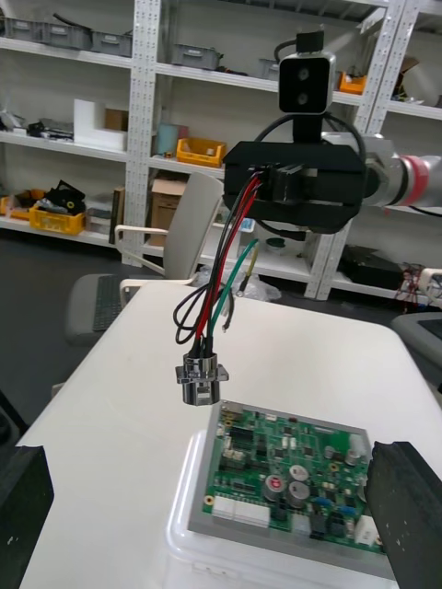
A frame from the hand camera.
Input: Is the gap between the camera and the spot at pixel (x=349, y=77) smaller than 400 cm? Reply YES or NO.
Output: YES
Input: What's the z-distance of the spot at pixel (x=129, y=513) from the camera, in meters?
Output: Approx. 0.46 m
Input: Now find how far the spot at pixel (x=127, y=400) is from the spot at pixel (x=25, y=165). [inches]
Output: Approx. 122 in
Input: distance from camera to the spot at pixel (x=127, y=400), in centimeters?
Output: Approx. 63 cm
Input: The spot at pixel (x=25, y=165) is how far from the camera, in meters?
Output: Approx. 3.03 m
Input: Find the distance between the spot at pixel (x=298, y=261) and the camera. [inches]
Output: Approx. 119 in
